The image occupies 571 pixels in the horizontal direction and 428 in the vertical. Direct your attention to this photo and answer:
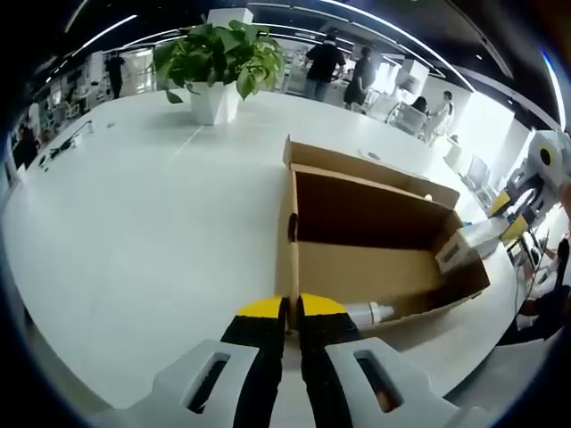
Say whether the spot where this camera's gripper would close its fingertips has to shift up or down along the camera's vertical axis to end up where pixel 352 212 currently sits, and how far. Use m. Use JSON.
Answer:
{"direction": "up", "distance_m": 0.050}

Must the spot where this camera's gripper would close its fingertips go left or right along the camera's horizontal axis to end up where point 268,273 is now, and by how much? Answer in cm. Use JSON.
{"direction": "left", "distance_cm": 2.5}

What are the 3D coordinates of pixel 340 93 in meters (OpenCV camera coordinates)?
(0.737, -1.839, 2.422)

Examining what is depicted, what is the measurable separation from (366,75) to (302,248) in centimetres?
286.1

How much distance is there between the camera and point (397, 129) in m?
0.955

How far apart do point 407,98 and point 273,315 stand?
406.7 cm

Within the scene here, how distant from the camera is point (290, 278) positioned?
0.114 meters

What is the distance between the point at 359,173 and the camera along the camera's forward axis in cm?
35.9

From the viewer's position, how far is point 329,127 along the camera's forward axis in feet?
1.992

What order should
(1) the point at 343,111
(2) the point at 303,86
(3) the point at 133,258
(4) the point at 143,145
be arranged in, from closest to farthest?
(3) the point at 133,258, (4) the point at 143,145, (1) the point at 343,111, (2) the point at 303,86

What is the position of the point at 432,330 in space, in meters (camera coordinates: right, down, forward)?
(0.202, 0.171, 0.175)

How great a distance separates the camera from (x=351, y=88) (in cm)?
219.6

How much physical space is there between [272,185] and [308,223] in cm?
10.5

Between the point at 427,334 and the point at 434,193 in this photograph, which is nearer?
the point at 427,334

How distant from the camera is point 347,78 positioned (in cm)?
243.1

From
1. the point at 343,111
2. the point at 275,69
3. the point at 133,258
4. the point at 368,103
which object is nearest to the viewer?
the point at 133,258

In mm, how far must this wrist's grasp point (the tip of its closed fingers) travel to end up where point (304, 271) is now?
87

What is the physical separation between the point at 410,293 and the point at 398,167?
42.9cm

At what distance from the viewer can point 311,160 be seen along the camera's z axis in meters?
0.340

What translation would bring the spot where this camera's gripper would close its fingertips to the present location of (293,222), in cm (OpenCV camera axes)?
(0.3, -4.3, 2.3)

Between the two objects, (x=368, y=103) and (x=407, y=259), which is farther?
(x=368, y=103)

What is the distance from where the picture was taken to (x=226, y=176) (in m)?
0.308

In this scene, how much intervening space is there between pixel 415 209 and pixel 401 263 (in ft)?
0.283

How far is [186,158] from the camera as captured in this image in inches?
12.75

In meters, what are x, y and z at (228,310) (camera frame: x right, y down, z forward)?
(-0.065, 0.100, 0.166)

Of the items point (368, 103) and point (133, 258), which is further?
point (368, 103)

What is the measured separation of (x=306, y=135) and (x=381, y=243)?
0.365 meters
